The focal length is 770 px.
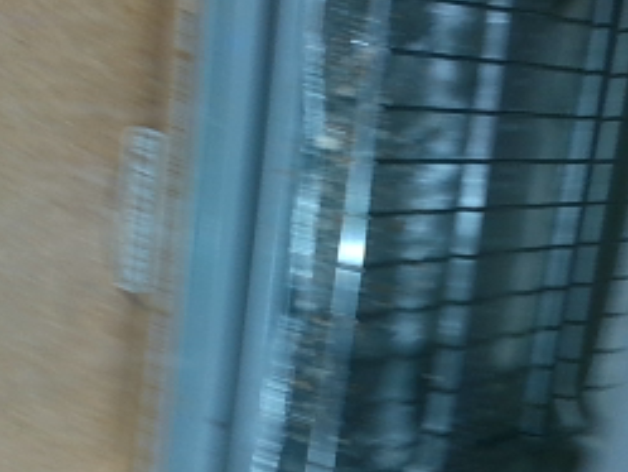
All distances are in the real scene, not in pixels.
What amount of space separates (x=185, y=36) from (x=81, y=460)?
20.5 cm

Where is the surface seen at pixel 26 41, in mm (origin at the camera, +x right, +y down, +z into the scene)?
(-112, -76, 307)

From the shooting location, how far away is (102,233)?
0.344 metres

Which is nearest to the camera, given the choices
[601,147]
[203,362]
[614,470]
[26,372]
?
[614,470]

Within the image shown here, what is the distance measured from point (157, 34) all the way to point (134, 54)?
13 mm

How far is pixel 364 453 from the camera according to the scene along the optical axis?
0.369 metres

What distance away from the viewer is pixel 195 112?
0.932 feet

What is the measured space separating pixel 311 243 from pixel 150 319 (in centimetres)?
10.2

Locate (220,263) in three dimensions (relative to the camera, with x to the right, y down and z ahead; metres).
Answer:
(-0.036, 0.011, 0.301)

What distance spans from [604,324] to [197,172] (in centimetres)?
26.6

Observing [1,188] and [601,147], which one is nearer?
[1,188]

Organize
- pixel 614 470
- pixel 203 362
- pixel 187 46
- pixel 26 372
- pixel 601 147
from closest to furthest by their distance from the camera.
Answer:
1. pixel 614 470
2. pixel 187 46
3. pixel 203 362
4. pixel 26 372
5. pixel 601 147

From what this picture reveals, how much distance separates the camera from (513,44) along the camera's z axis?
1.202 ft

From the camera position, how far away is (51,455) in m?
0.356

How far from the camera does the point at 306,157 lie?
295 mm

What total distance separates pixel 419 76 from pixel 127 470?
9.16 inches

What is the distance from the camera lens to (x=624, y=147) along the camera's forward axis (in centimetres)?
41.9

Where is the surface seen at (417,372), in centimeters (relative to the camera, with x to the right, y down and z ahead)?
(5.1, 6.7, 38.2)

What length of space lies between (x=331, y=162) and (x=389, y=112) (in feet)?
0.137

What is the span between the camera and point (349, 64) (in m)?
0.314

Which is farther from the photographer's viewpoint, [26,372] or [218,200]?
[26,372]

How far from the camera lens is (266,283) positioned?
0.299 metres

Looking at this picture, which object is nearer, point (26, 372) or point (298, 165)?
point (298, 165)
